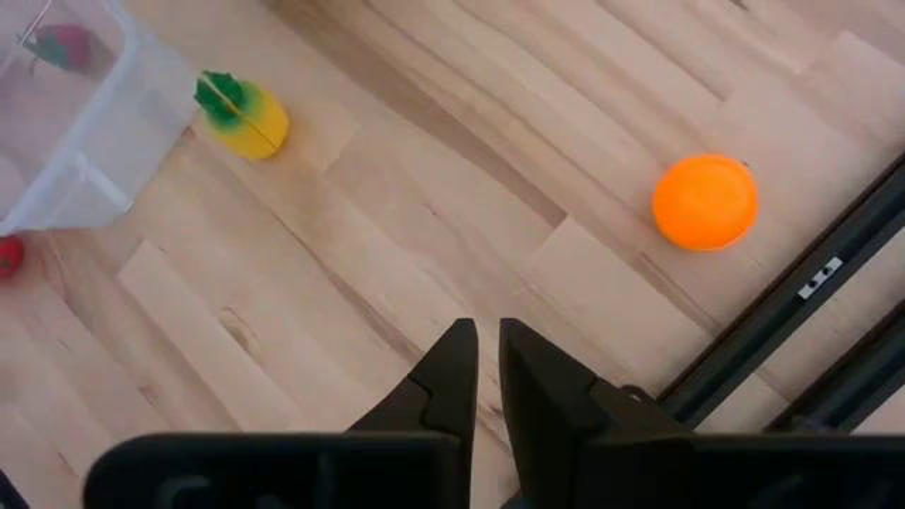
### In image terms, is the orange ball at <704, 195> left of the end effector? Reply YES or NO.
NO

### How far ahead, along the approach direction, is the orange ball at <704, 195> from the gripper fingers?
I'd say 14.8cm.

